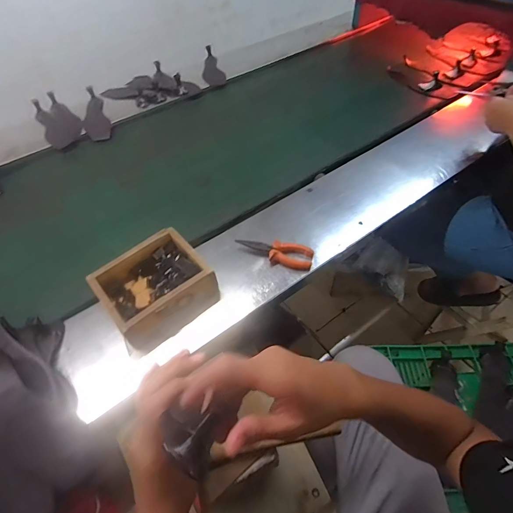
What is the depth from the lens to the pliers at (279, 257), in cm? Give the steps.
Edges: (234, 241), (312, 258)
Physical size across the line of sight ≈ 15.8 cm
Size in pixels = √((312 - 234)² + (258 - 241)²) = 80 px
Focal length ≈ 330 px
Distance = focal length × physical size / size in pixels = 330 × 15.8 / 80 = 65.2 cm
